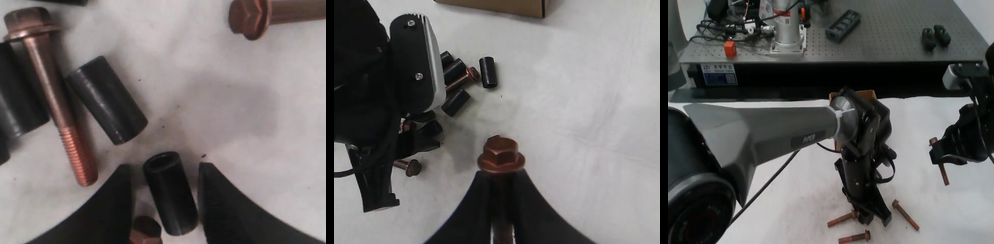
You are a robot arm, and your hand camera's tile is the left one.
Edge to edge, the black sleeve near [170, 200] spans 18 millimetres.
The true length of the black sleeve near [170, 200], not its pixel size, is 38 millimetres.
The camera sees the black sleeve near [170, 200] at a depth of 113 millimetres.
